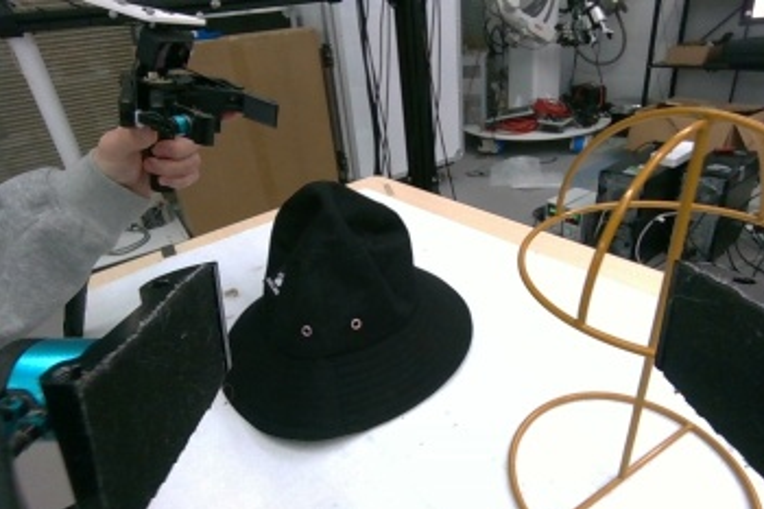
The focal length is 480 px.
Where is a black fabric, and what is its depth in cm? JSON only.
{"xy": [350, 341], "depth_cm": 41.4}
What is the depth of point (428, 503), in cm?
33.0
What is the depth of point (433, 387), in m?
0.42
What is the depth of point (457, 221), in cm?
73.7
